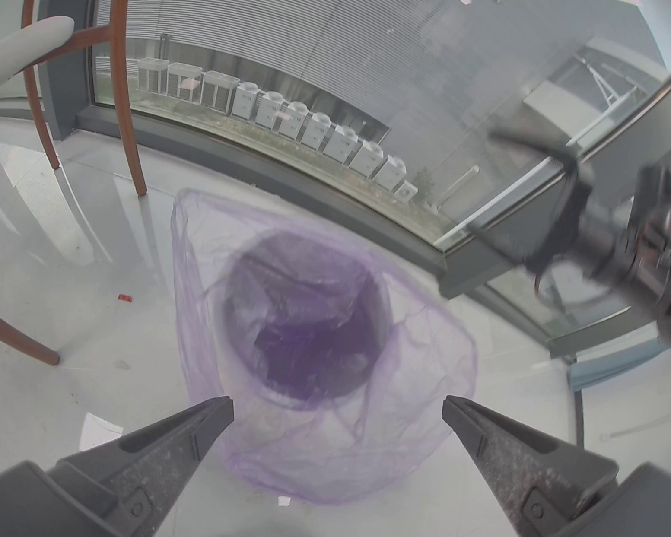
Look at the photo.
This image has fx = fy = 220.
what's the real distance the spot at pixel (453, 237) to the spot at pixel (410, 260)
17.9 cm.
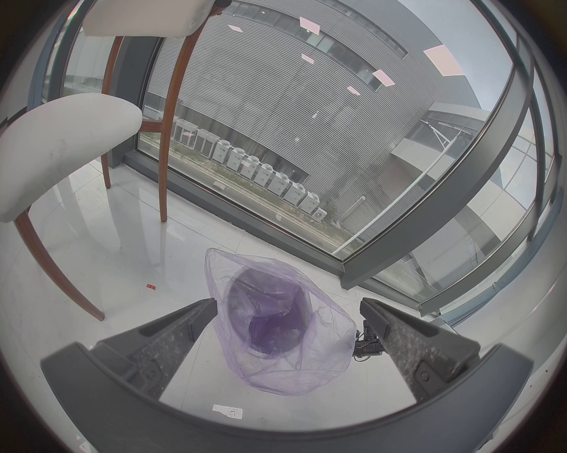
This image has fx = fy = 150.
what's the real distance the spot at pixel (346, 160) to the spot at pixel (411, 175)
32.5 cm.
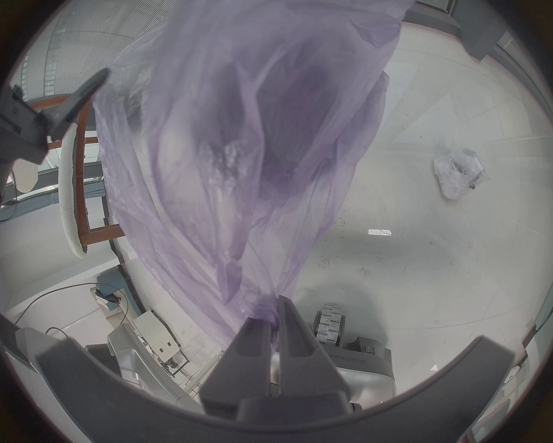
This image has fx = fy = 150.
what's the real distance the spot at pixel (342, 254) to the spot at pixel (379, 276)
11.8 cm.
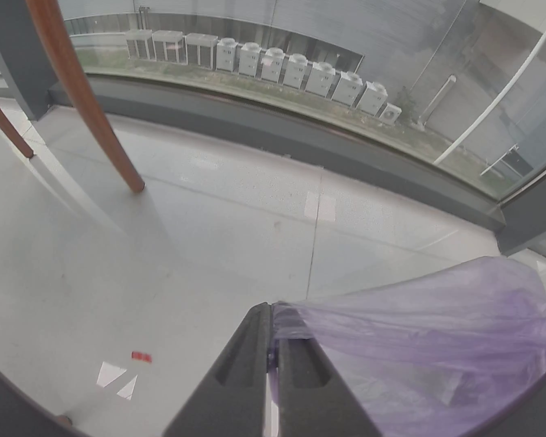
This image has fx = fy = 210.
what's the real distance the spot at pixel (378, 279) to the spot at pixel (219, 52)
51.3 cm.
